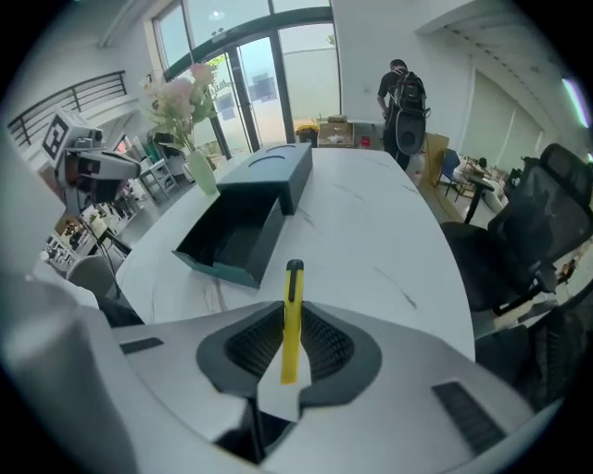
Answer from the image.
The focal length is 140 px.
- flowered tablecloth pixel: No flowered tablecloth in this image
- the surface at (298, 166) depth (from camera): 0.252 meters
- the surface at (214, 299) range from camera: 0.164 meters
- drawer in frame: YES
